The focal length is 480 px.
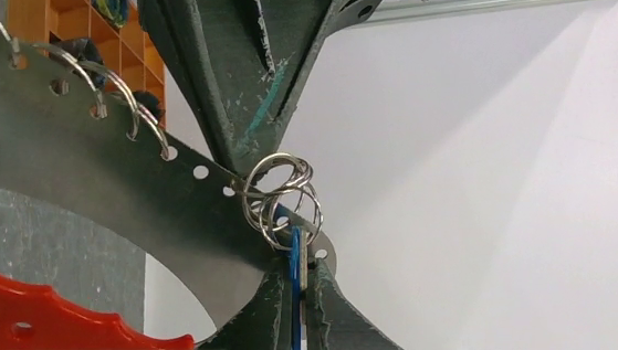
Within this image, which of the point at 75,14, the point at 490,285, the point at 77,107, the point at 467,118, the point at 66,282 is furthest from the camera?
the point at 467,118

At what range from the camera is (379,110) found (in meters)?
0.917

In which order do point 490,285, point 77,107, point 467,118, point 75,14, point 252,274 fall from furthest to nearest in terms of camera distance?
point 467,118
point 490,285
point 75,14
point 252,274
point 77,107

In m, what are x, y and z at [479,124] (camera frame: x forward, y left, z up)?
(0.887, -0.313, 0.092)

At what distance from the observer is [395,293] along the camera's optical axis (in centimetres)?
79.8

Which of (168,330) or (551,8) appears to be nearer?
(168,330)

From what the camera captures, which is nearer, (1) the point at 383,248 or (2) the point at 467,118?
(1) the point at 383,248

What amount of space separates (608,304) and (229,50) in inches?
32.60

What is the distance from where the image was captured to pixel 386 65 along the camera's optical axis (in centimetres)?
94.7

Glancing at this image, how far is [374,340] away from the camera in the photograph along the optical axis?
0.271 ft

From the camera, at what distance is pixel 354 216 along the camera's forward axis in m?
0.851

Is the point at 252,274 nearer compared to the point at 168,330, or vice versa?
the point at 252,274

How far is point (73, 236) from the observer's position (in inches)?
24.36

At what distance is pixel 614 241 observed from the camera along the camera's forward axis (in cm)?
78.8

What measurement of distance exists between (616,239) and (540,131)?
223 millimetres

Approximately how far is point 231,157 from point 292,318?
0.056 metres

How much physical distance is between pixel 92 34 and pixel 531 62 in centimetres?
76.0

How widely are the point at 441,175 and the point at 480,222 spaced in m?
0.108

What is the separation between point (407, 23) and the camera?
972mm

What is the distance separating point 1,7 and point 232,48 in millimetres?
527

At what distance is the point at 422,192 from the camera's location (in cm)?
85.4

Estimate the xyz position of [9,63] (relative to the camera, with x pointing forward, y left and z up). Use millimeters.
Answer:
(112, 69, 26)

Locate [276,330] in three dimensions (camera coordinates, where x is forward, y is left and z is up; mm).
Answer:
(88, 6, -29)
